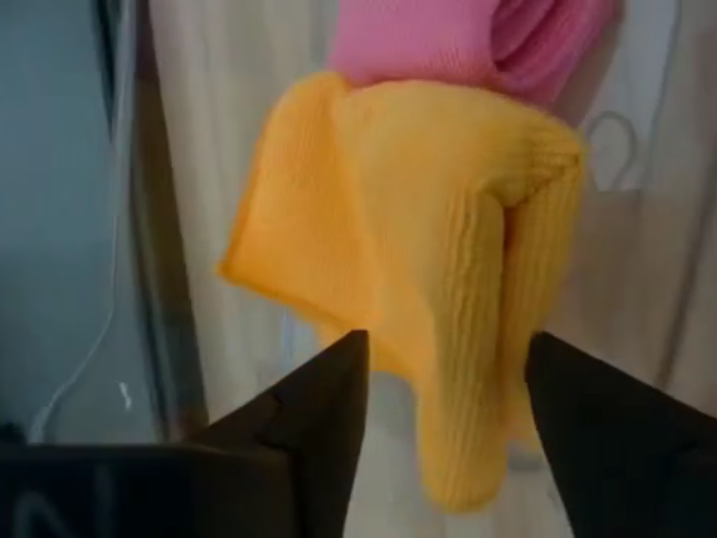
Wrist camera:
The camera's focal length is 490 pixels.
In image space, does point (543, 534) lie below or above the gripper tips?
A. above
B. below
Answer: B
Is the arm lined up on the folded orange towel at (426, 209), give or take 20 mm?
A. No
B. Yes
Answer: A
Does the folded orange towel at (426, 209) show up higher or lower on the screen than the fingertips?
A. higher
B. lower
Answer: A
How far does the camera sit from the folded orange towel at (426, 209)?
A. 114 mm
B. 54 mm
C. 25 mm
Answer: A
